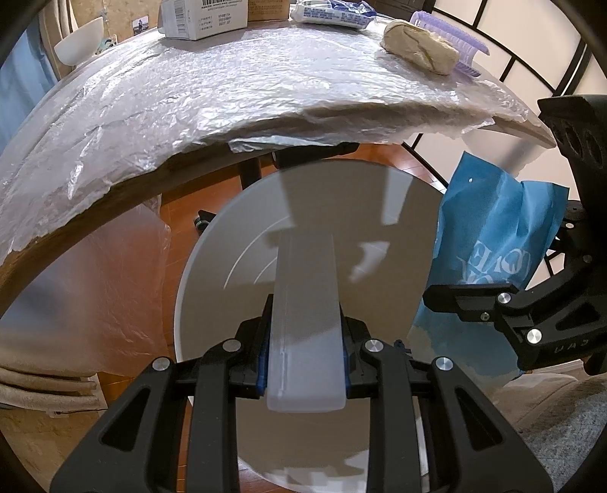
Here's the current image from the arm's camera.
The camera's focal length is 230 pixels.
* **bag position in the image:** <489, 235>
